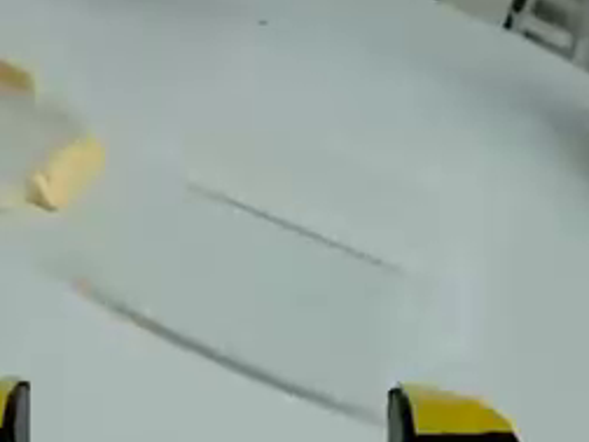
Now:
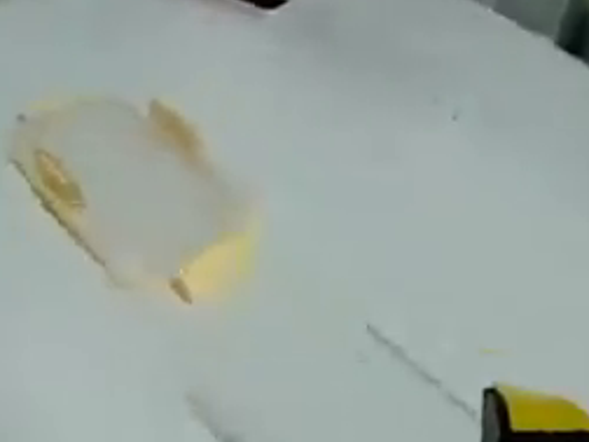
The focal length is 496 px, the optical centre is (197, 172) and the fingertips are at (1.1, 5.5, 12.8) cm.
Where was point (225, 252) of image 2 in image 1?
[75, 163]
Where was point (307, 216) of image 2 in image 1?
[142, 125]
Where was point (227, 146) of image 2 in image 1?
[58, 82]
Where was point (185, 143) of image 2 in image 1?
[20, 86]
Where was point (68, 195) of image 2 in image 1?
out of view
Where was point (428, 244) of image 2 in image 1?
[259, 129]
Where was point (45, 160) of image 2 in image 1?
out of view
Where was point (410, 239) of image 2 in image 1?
[241, 128]
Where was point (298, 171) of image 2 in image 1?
[125, 93]
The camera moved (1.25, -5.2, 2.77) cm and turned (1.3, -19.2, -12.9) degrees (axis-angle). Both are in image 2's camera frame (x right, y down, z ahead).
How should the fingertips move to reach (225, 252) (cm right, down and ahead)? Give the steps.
Same point in image 1: (75, 163)
Lens distortion: small
With the camera's turn undone = (75, 163) rotated by (-1.3, 19.2, 12.9) degrees = (246, 167)
Shift in y = 167 - 252 = -85 px
Pixels from centre = 167 - 172 = -5 px
Depth = (focal length · move down - pixels from centre · move ahead) / shift = (496 · (-5.2) - (-5) · 2.77) / (-85) = (-2579.2 - (-13.85)) / (-85) = -2565.35 / (-85) = 30.2 cm
Right of the camera = (x - centre x) · depth / focal length = (225 - 197) · 30.2 / 496 = 1.7 cm
Down from the camera = (y - centre y) · depth / focal length = (252 - 172) · 30.2 / 496 = 4.9 cm
From the fingertips = (right, down, depth) - fingertips = (1.7, 4.9, 30.2) - (1.1, 5.5, 12.8) = (0.6, -0.6, 17.4) cm
Between the fingers? no
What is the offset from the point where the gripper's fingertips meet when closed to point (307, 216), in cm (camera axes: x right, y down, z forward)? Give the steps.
Same point in image 1: (142, 125)
Lens distortion: small
With the camera's turn undone = (142, 125) rotated by (-1.3, 19.2, 12.9) degrees = (320, 143)
Shift in y = 143 - 216 = -73 px
Pixels from centre = 143 - 172 = -29 px
Depth = (focal length · move down - pixels from centre · move ahead) / shift = (496 · (-5.2) - (-29) · 2.77) / (-73) = (-2579.2 - (-80.33)) / (-73) = -2498.87 / (-73) = 34.2 cm
Right of the camera = (x - centre x) · depth / focal length = (307 - 197) · 34.2 / 496 = 7.6 cm
Down from the camera = (y - centre y) · depth / focal length = (216 - 172) · 34.2 / 496 = 3.0 cm
From the fingertips = (right, down, depth) - fingertips = (7.6, 3.0, 34.2) - (1.1, 5.5, 12.8) = (6.5, -2.5, 21.4) cm
Between the fingers? no
